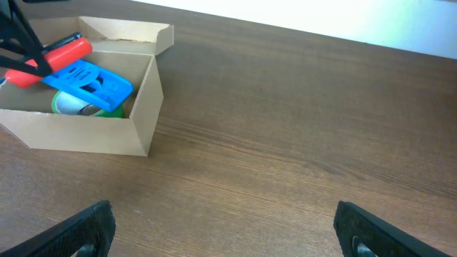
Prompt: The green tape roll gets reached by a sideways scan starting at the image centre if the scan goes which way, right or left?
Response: Left

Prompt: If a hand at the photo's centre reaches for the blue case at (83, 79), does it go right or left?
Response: Left

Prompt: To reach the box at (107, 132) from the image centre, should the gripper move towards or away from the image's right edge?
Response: Away from

